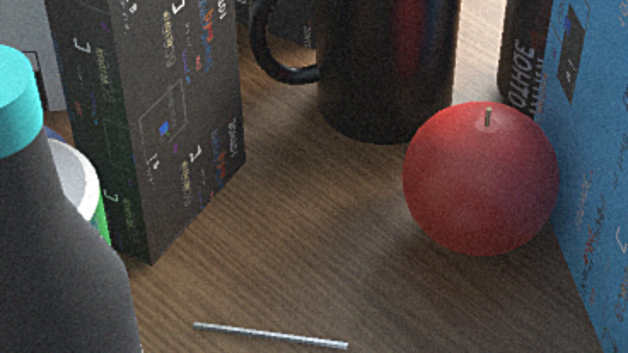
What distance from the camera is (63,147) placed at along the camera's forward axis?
473 mm

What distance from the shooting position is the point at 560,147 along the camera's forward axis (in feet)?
1.825

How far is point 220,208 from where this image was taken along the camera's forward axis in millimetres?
599

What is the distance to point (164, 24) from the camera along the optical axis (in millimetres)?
500

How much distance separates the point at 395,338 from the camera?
540mm

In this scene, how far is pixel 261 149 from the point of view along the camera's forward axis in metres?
0.630

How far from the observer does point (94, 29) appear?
47.4cm

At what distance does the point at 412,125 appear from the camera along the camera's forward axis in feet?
2.047

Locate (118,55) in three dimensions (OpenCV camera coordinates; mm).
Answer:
(-80, -50, 478)

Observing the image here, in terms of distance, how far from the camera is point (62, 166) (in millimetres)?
466
